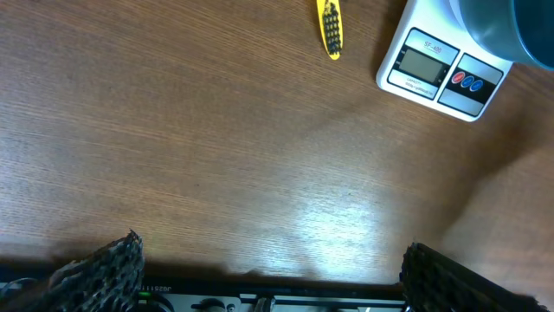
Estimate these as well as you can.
Forward gap along the gripper's axis between gripper tips and the scale located at (439, 70)? In centimetres, please. Just the number.
23.3
how far sideways is the scale located at (439, 70) from the tool tip
In centimetres, please.
right by 17.0
